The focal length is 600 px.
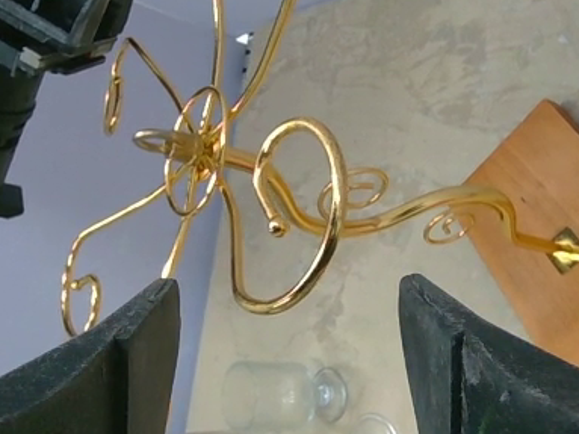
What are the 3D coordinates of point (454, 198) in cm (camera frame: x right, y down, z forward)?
(9.1, -1.0, 32.8)

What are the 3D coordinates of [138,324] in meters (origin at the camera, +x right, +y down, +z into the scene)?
(-0.028, 0.020, 0.110)

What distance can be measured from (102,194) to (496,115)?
56.7 cm

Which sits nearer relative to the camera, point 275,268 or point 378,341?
point 378,341

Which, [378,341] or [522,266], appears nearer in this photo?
[522,266]

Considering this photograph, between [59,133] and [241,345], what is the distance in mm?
384

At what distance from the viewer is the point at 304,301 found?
70.1cm

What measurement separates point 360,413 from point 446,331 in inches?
20.81

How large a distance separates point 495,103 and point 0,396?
50.8 cm

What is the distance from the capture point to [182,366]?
0.93m

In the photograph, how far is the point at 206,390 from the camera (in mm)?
860

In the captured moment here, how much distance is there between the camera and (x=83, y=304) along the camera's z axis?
0.84 m

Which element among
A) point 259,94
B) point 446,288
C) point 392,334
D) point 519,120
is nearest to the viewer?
point 519,120

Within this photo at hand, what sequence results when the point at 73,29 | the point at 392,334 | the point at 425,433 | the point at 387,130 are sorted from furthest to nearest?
1. the point at 387,130
2. the point at 392,334
3. the point at 73,29
4. the point at 425,433

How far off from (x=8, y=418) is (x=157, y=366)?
5.8cm

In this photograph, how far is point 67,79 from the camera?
0.82 metres

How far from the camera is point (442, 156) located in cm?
56.0

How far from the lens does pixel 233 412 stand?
22.70 inches

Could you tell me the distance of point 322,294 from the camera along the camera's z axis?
0.68 meters

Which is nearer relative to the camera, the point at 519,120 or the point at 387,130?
the point at 519,120

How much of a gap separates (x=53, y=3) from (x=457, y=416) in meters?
0.27

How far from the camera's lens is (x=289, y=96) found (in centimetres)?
79.7

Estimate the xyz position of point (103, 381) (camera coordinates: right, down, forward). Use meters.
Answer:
(-0.028, 0.025, 0.090)
